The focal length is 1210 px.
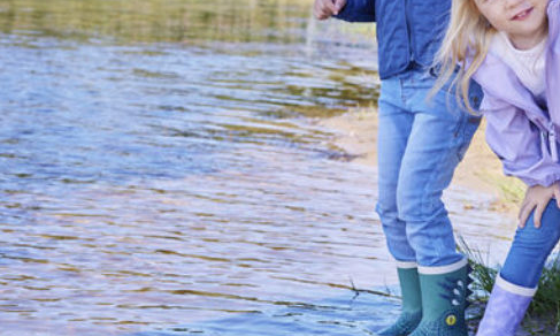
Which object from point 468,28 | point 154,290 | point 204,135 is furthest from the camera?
point 204,135

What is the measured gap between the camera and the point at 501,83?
134 inches

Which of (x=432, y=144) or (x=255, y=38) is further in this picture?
(x=255, y=38)

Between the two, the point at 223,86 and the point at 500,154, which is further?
the point at 223,86

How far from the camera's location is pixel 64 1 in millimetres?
14687

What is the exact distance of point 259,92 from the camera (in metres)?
8.98

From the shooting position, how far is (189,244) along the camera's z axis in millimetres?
4830

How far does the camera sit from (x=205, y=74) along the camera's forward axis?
31.9ft

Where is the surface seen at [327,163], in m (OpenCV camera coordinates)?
(0.26, -0.02, 6.59)

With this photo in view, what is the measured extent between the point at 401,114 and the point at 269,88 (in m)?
5.44

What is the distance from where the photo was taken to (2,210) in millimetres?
5299

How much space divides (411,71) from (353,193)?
2.17m

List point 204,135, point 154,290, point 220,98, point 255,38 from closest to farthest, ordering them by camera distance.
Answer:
point 154,290, point 204,135, point 220,98, point 255,38

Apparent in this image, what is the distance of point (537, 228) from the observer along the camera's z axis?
351 cm

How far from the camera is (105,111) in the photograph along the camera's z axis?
25.6 feet

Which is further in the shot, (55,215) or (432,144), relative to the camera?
(55,215)

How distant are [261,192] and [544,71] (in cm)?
261

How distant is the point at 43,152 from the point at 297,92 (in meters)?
2.98

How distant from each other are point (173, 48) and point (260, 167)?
191 inches

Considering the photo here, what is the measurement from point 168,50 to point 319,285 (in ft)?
22.4

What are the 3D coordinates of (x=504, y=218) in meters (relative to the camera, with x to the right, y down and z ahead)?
(1.03, 0.23, 5.48)

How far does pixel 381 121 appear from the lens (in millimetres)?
3948

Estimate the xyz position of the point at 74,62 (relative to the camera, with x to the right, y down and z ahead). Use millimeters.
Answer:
(-1630, -840, 9757)
